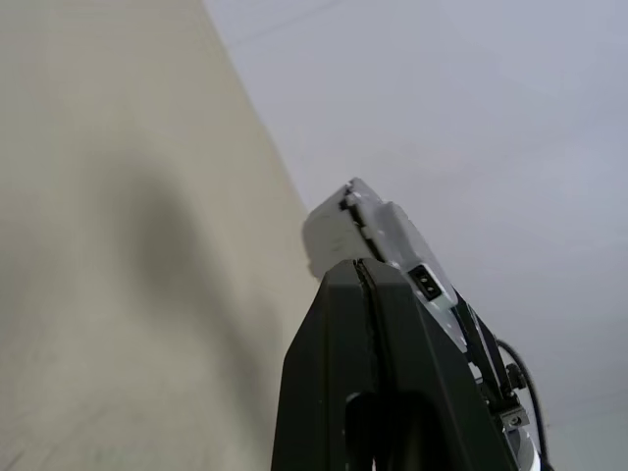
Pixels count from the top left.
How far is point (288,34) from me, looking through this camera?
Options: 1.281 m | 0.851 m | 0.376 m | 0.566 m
0.566 m
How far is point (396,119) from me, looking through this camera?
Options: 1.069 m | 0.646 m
0.646 m
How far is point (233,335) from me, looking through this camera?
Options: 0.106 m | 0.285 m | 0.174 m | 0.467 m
0.285 m
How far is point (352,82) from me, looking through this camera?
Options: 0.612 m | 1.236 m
0.612 m
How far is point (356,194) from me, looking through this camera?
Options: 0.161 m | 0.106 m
0.161 m
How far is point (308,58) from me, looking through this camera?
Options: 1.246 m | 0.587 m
0.587 m
